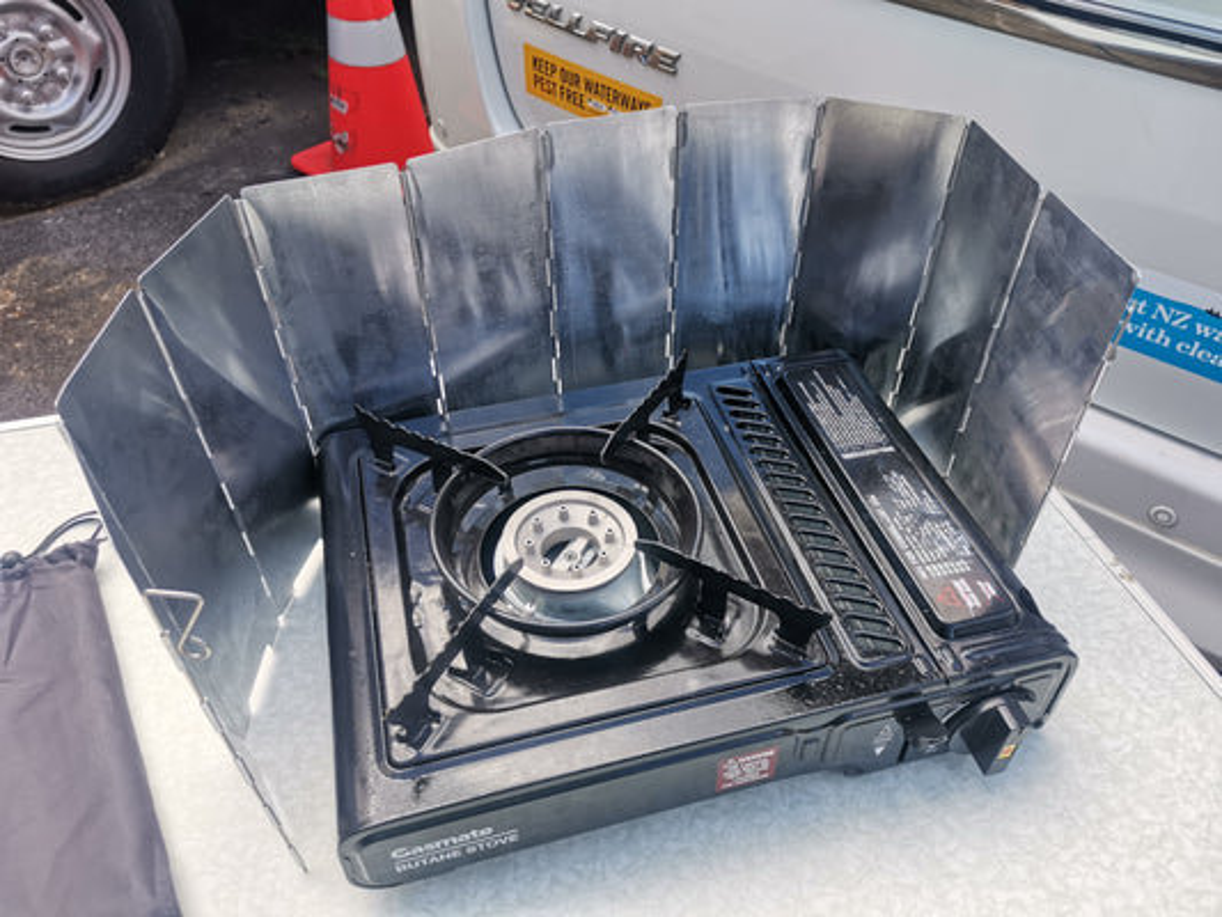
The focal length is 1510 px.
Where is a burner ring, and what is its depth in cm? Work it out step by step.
Position in the image: (583, 578)
Edges: (432, 539), (698, 539)
Size in the image = 698 − 432 = 266 px
Physical size ≈ 12.9 cm
Depth = focal length × physical size ÷ size in the image = 1510 × 12.9 ÷ 266 = 73.2 cm
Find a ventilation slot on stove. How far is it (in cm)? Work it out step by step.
Position in the image: (812, 530)
Edges: (727, 386), (888, 656)
Size in the image = √((888 − 727)² + (656 − 386)²) = 314 px
Physical size ≈ 15.4 cm
Depth = focal length × physical size ÷ size in the image = 1510 × 15.4 ÷ 314 = 74.1 cm
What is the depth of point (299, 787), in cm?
72.3
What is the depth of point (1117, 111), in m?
0.932
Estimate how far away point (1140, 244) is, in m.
0.972
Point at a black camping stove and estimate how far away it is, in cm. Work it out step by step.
Position in the image: (652, 608)
Edges: (335, 649), (1003, 567)
Size in the image = √((1003 − 335)² + (649 − 567)²) = 673 px
Physical size ≈ 31.3 cm
Depth = focal length × physical size ÷ size in the image = 1510 × 31.3 ÷ 673 = 70.2 cm
